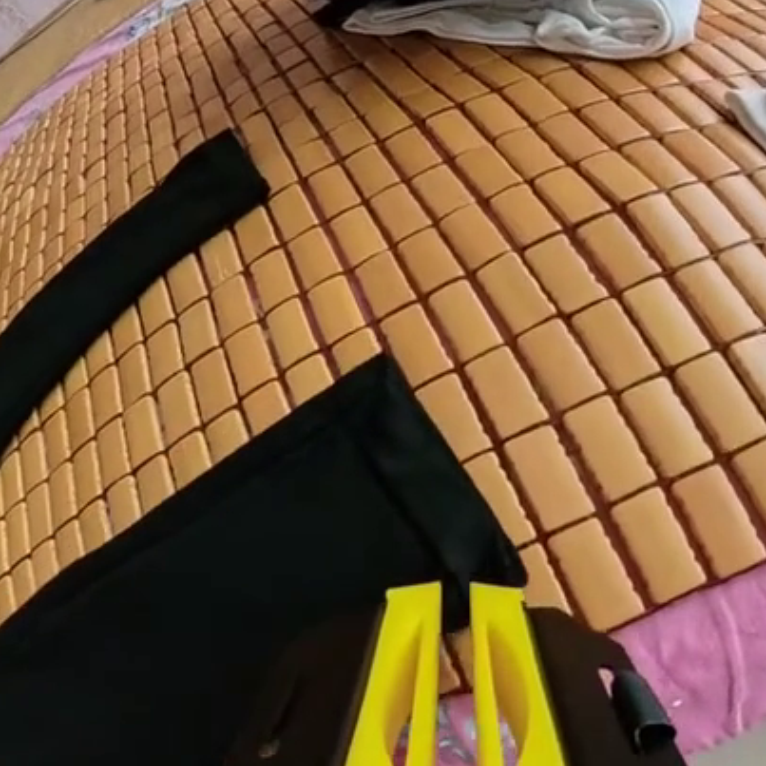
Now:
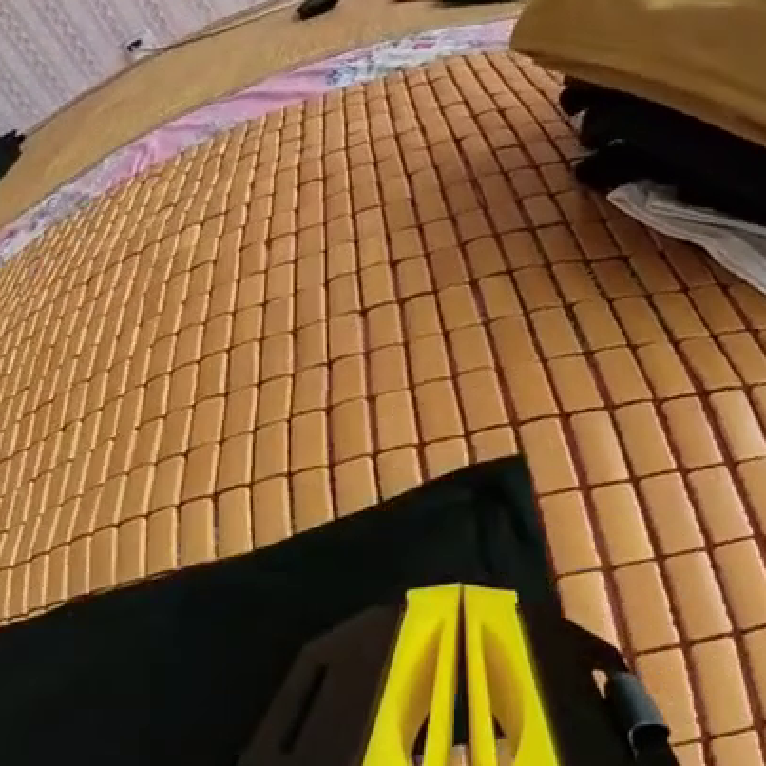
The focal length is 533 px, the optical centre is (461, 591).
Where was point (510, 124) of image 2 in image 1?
[269, 9]
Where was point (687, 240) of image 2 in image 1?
[409, 30]
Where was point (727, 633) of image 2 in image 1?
[461, 275]
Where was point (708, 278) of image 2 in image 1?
[430, 51]
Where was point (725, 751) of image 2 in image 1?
[479, 367]
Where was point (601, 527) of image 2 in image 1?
[340, 241]
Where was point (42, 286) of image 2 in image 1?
out of view
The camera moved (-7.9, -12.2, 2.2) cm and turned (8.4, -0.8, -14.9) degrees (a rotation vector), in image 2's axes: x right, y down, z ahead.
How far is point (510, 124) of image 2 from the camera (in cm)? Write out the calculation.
Same point in image 1: (269, 9)
Lens distortion: too large to triangulate
Estimated depth ≈ 36.0 cm
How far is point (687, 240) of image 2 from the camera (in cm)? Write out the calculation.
Same point in image 1: (409, 30)
Lens distortion: too large to triangulate
Estimated depth ≈ 28.2 cm
